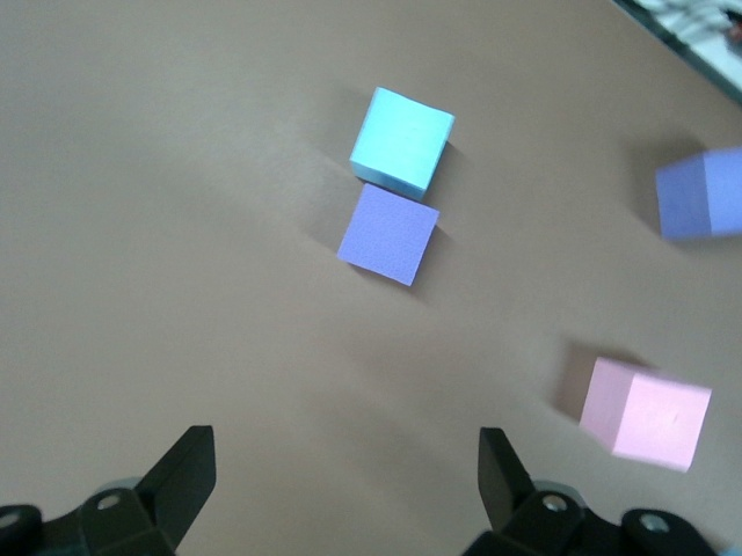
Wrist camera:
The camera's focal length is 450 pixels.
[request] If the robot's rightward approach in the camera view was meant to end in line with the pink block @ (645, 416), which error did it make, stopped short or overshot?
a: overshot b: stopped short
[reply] b
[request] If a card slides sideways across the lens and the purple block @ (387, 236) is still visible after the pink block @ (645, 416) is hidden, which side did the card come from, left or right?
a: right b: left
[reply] a
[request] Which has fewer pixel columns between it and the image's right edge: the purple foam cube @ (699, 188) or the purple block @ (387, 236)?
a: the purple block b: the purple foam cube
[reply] b
